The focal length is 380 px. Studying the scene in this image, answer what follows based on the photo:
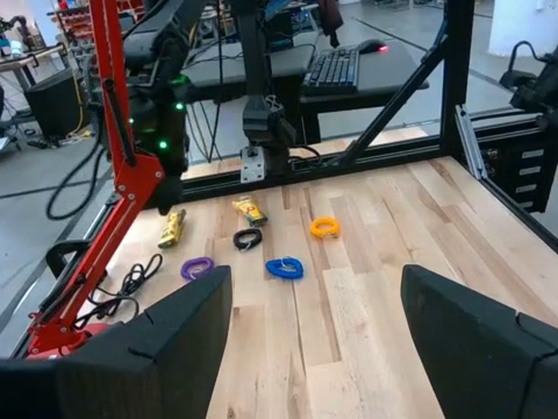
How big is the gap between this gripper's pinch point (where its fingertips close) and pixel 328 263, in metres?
0.46

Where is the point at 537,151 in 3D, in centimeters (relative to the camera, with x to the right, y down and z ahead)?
(53.8, -11.9, 76.9)

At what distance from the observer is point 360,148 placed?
30.20 inches

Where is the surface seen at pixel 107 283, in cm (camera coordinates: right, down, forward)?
(-27.6, 11.9, 60.7)

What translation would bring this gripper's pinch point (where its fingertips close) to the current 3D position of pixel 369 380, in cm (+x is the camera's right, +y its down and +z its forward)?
(8.4, 16.0, 28.5)

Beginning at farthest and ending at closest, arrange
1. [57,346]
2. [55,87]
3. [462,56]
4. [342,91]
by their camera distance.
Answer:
1. [55,87]
2. [342,91]
3. [462,56]
4. [57,346]

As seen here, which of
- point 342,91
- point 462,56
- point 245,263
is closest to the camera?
point 245,263

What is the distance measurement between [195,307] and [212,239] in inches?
23.56

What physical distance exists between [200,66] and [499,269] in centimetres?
109.7

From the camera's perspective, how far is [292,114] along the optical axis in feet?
3.64

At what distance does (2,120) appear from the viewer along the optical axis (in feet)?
14.56

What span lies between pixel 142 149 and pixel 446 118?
0.57 metres

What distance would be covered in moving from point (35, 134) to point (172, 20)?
4.87m

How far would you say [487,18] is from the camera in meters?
4.81

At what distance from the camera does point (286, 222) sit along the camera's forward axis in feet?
2.19

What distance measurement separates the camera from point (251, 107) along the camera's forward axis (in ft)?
2.33

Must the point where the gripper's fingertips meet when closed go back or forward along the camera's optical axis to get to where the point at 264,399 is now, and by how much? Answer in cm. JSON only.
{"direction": "forward", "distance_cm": 28.6}

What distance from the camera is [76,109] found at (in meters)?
4.48

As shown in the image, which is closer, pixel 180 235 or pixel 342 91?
pixel 180 235

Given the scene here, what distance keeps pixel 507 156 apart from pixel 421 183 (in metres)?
0.23

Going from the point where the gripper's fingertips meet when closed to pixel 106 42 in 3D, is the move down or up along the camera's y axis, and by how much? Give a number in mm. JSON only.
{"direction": "up", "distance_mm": 167}

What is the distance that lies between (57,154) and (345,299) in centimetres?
437.1

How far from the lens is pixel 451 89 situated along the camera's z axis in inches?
27.71

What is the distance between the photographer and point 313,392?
0.39 metres

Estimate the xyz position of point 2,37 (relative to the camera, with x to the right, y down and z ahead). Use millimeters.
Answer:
(-3015, -1872, 4134)

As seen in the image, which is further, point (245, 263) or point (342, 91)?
point (342, 91)

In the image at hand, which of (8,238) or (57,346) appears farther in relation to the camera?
(8,238)
